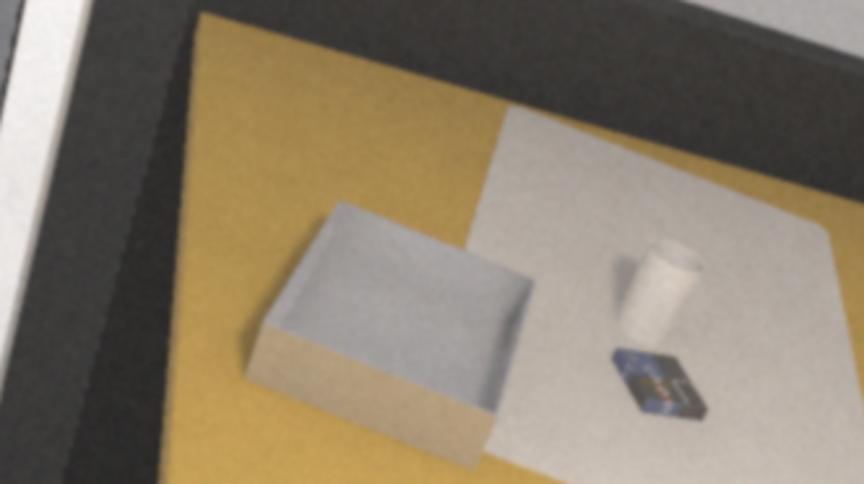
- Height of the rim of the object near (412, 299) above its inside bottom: 44 mm
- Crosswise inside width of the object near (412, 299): 165 mm
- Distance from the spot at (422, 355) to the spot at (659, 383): 202 mm
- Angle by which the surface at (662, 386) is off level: 0 deg
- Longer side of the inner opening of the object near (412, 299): 215 mm
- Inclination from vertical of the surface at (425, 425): 0 deg
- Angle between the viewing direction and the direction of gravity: 64 deg
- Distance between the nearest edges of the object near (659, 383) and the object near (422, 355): 83 mm
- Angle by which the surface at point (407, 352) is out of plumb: 90 deg
